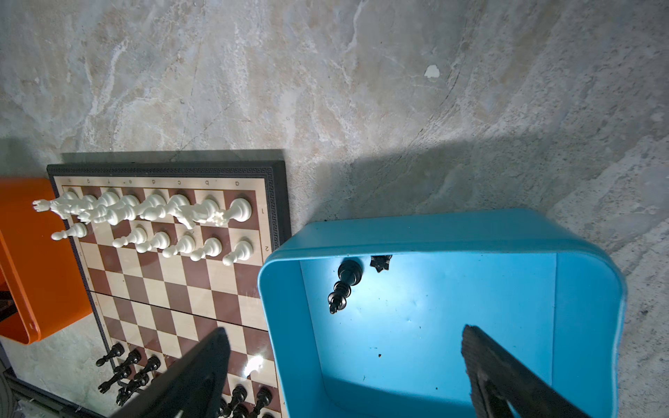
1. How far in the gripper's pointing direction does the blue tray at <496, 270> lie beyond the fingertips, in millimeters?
In the pointing direction, the distance still to close between the jaws and the blue tray at <496, 270> is 63 mm.
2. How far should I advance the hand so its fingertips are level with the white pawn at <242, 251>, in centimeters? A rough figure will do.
The approach-axis offset between the TCP and the white pawn at <242, 251> is 10 cm.
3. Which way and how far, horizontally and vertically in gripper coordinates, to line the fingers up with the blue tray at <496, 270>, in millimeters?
In gripper coordinates, pointing the fingers straight at the blue tray at <496, 270> calls for a shift of 105 mm to the right and 22 mm down.
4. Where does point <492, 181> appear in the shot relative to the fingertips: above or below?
In the shot, point <492, 181> is above the fingertips.
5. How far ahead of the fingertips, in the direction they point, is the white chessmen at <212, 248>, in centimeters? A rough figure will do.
Only counting the approach direction, the white chessmen at <212, 248> is forward of the fingertip plane by 11 cm.
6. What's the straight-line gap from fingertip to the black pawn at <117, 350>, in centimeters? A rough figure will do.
From the fingertips, the distance to the black pawn at <117, 350> comes to 37 cm.
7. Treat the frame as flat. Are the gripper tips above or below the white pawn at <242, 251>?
The gripper tips appear below the white pawn at <242, 251> in the frame.
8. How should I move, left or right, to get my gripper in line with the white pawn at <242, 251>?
Relative to the end effector, the white pawn at <242, 251> falls on the left.
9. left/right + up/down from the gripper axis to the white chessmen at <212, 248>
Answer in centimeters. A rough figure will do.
Aligning the claw with the white chessmen at <212, 248> in the gripper's own frame takes 11 cm to the left and 4 cm down.
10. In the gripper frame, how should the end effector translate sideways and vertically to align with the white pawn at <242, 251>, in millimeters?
To line the gripper up with the white pawn at <242, 251> in its own frame, it should move 82 mm to the left and 32 mm down.
